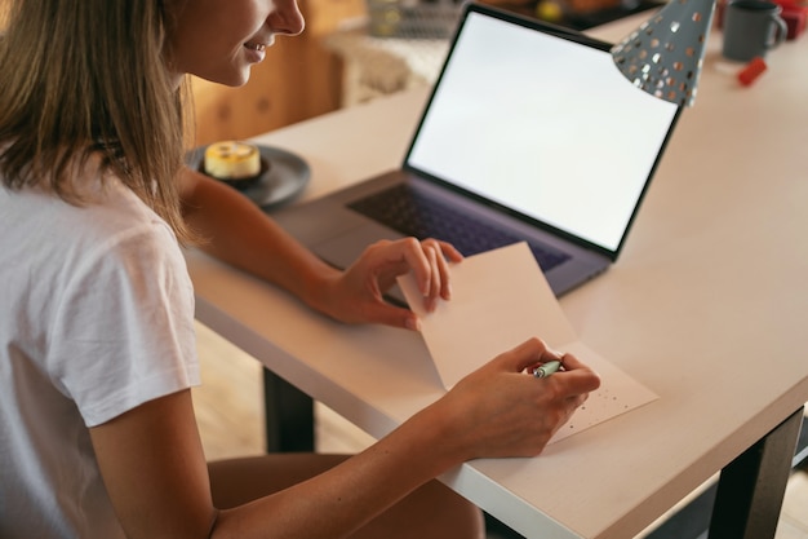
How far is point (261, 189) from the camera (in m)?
1.44
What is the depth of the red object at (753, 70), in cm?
185.5
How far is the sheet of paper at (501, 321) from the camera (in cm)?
111.1
